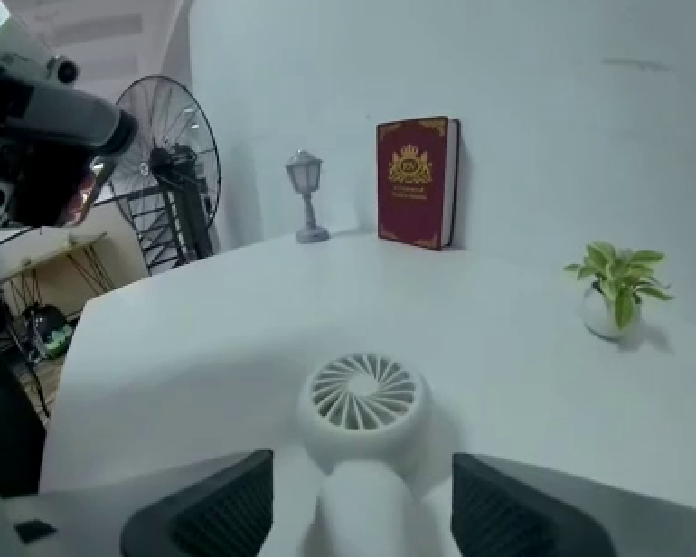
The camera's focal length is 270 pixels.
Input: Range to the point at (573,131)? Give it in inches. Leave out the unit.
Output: 11.0
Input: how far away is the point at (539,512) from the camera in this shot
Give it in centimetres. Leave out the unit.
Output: 3.8
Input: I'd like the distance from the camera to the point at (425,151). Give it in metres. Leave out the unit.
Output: 0.430
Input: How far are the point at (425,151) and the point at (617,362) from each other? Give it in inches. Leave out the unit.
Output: 15.7
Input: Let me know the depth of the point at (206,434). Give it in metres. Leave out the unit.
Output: 0.153
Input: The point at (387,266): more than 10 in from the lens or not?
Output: yep
